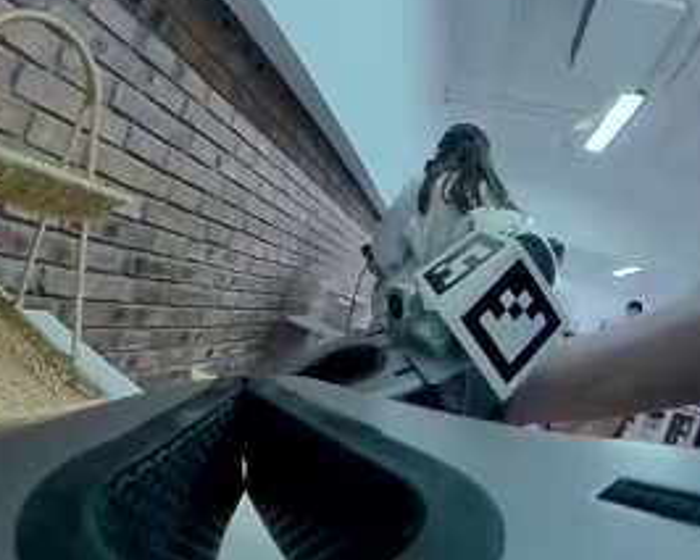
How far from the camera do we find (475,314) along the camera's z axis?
0.740 feet

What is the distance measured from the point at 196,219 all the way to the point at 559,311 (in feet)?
2.758

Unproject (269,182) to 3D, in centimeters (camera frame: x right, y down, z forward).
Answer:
(-24.4, -30.2, 119.9)

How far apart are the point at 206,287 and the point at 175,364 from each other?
0.760 ft

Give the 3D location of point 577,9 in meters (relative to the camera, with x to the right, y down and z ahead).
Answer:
(1.741, -1.781, 2.371)

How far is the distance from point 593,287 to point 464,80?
8.690ft

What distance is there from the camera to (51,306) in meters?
0.580

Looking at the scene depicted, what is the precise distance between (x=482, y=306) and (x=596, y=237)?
4742 mm

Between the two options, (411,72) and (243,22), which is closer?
(243,22)

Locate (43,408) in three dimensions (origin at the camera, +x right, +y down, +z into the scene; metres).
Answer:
(-0.216, 0.108, 0.239)

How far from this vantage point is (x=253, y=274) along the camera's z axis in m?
1.308

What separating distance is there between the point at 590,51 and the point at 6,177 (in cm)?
316.5

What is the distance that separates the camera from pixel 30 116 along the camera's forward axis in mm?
420

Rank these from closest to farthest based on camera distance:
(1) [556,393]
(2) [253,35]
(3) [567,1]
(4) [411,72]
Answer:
(1) [556,393], (2) [253,35], (4) [411,72], (3) [567,1]

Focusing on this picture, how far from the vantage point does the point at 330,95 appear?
3.493 ft

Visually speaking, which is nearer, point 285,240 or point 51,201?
point 51,201

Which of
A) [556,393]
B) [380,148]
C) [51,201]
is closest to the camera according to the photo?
[51,201]

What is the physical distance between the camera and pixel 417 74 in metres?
2.141

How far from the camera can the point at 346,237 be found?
2.249 metres

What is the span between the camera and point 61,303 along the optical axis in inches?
23.71

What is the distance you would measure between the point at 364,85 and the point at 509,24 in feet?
7.222

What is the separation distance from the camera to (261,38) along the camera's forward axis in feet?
2.560

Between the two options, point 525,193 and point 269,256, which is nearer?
point 269,256
